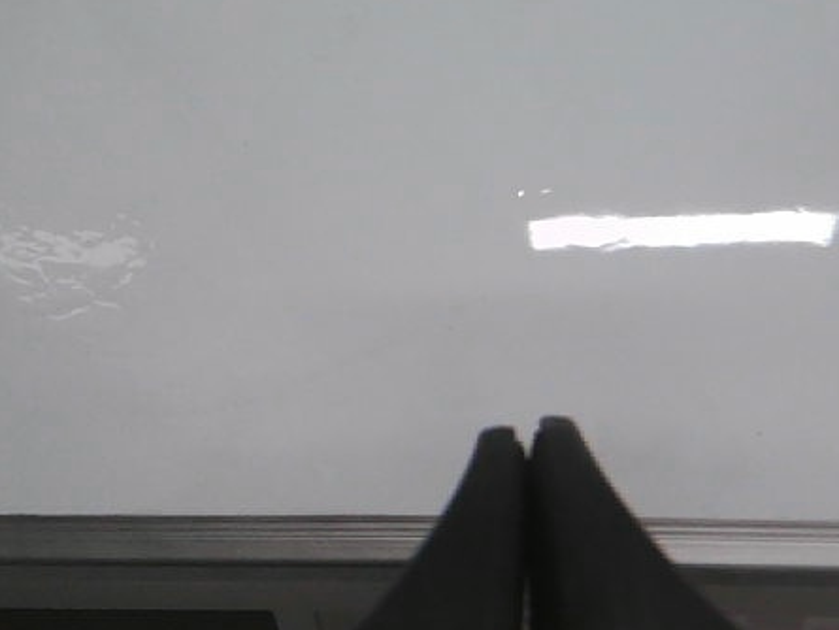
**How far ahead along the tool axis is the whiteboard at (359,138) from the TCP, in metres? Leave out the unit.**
0.268

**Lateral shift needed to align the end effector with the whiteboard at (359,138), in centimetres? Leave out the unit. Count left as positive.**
+6.7

